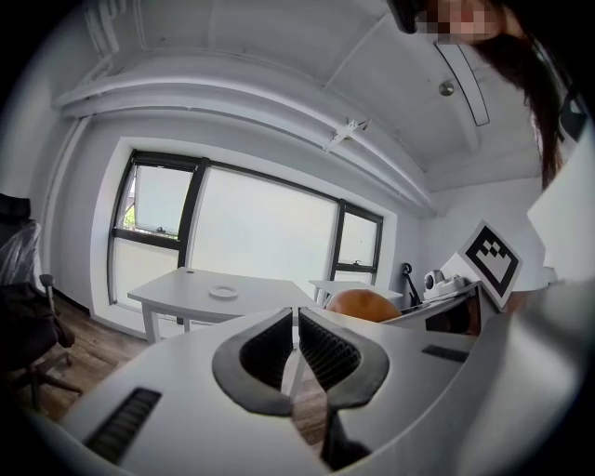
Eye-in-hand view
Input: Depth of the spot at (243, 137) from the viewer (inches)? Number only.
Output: 40.4
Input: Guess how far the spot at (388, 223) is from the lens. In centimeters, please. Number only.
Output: 193.7
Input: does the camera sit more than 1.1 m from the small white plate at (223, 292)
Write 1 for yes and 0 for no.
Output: 0
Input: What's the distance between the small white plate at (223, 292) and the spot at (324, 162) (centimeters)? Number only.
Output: 142.8
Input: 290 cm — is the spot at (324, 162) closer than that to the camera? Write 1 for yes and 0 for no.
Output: 1
